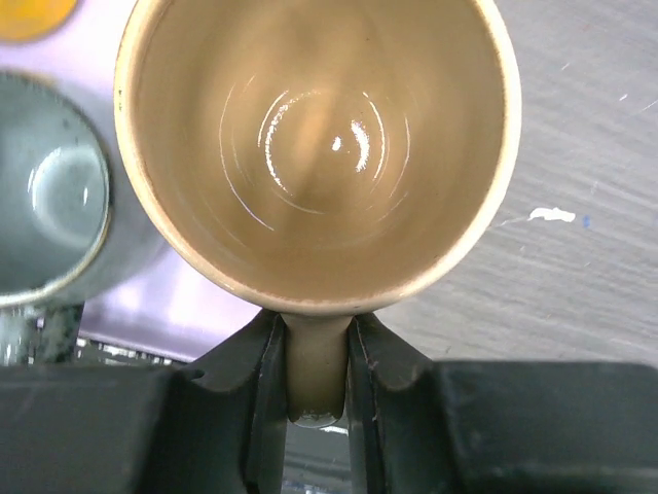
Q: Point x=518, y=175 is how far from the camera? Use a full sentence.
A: Point x=518, y=175 lies at roughly 25.9 cm from the camera.
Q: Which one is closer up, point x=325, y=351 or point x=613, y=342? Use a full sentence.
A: Between point x=325, y=351 and point x=613, y=342, the one that comes first in depth is point x=325, y=351.
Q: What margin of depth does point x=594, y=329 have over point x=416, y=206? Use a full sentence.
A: Relative to the camera, point x=594, y=329 is deeper than point x=416, y=206 by 16.1 cm.
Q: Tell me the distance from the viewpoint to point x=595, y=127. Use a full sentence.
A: From the look of it, point x=595, y=127 is 26.4 cm from the camera.
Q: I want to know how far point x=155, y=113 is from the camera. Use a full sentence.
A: The distance between the camera and point x=155, y=113 comes out to 9.4 cm.
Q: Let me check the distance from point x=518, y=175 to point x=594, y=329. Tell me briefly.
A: Straight-line distance, point x=518, y=175 to point x=594, y=329: 12.3 cm.
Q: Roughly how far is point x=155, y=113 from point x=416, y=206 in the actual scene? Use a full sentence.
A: Going straight from point x=155, y=113 to point x=416, y=206 covers 7.3 cm.
